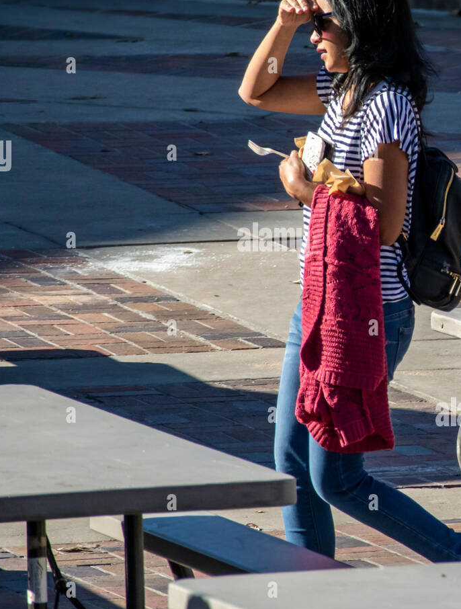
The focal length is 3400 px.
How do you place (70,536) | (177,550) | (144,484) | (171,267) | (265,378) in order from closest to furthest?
(144,484), (177,550), (70,536), (265,378), (171,267)

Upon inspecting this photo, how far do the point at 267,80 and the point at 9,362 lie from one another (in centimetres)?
486

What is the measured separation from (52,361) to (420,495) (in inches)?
125

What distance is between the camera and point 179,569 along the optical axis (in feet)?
27.9

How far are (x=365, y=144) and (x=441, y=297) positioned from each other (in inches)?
19.5

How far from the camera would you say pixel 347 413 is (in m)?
8.43

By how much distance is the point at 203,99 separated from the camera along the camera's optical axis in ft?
84.7

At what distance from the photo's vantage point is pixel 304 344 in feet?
28.1

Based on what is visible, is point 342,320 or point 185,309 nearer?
point 342,320

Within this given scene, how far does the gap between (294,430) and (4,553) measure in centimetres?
191

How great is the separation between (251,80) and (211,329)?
5850 millimetres

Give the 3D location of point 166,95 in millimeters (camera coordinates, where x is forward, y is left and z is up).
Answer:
(26166, 493, 1609)

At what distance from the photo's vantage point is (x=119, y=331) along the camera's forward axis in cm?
1539

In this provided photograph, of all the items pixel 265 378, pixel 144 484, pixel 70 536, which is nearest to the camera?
pixel 144 484

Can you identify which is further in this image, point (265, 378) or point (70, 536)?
point (265, 378)

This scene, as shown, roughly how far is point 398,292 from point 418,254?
0.12 m

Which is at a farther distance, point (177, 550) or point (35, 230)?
point (35, 230)

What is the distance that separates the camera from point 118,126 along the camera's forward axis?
2384cm

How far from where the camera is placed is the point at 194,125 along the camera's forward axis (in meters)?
23.9

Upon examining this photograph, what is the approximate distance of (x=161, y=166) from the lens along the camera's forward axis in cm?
2148

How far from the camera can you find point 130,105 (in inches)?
998

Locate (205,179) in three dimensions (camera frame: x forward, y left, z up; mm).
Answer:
(20825, 154, 763)

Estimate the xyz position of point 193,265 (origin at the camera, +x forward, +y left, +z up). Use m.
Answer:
(17.57, 0.19, 0.20)
